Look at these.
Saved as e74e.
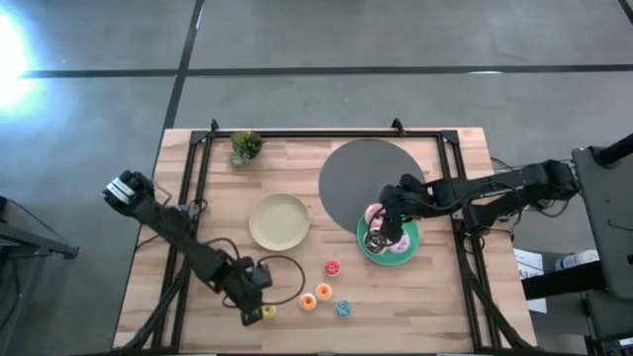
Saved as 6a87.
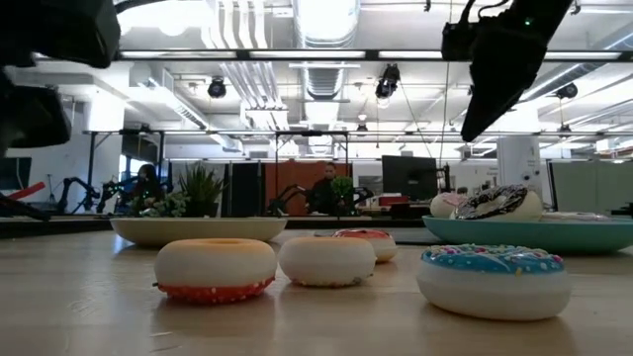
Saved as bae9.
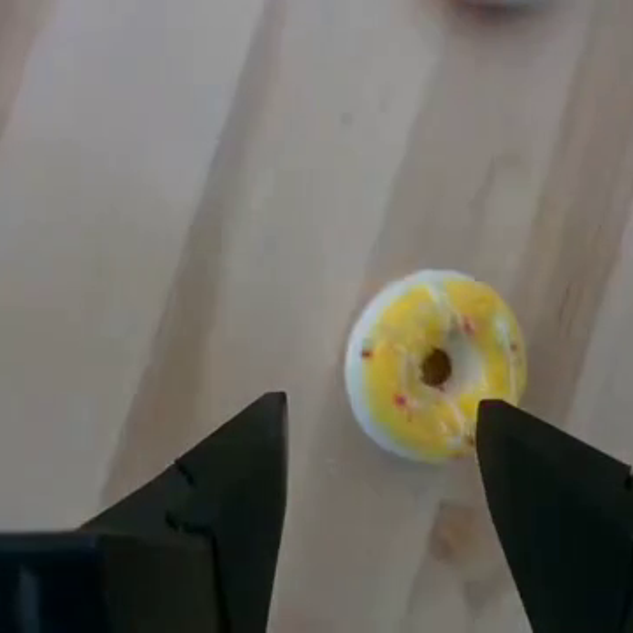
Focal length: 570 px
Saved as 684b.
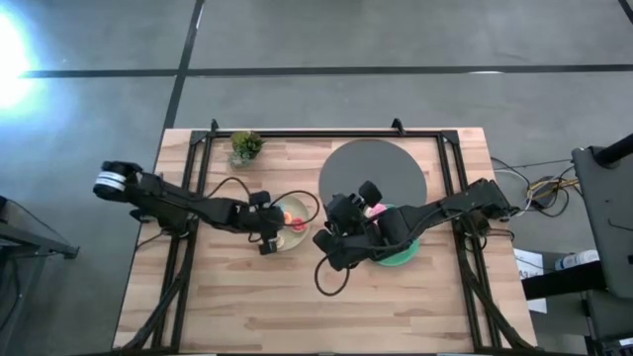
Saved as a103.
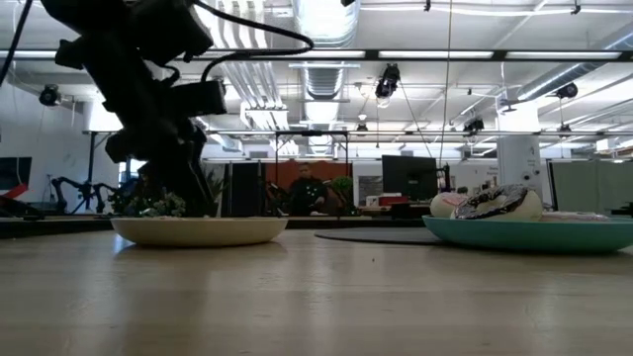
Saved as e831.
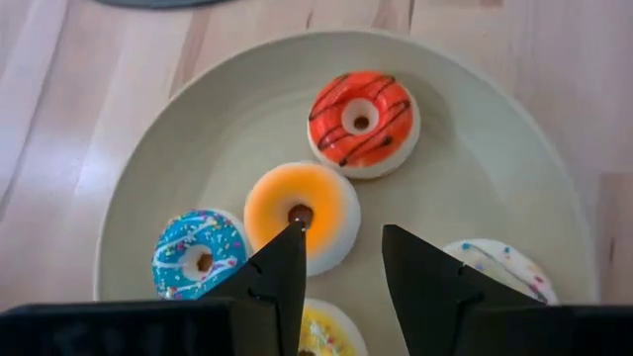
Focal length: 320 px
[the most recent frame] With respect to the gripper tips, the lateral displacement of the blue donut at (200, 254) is 0.072 meters left.
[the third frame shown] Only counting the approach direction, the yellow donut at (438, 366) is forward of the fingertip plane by 0.048 meters.
